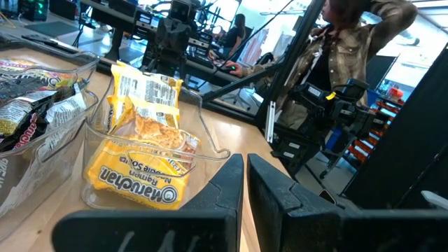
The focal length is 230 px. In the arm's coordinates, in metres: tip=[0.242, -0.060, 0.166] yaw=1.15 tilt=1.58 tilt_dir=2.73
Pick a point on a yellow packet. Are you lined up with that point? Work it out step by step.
Yellow packet: pixel (122, 162)
Spot straight below the gripper: below the picture
Error right in the picture ≈ -0.095 m
Error up in the picture ≈ 0.139 m
Picture right, in the arm's axes = (cos(yaw), sin(yaw)) = (cos(1.15), sin(1.15)) = (0.408, 0.913)
Picture up, in the arm's axes = (-sin(yaw), cos(yaw)) = (-0.913, 0.408)
Move = error right · picture right + error up · picture up = -0.095 · (0.408, 0.913) + 0.139 · (-0.913, 0.408) = (-0.166, -0.030) m
Target = tip + move = (0.242, -0.060) + (-0.166, -0.030) = (0.076, -0.090) m
Length of the move = √((-0.166)² + (-0.030)²) = 0.169 m
Lined up (within 0.02 m)? 0.169 ≥ 0.02, so no
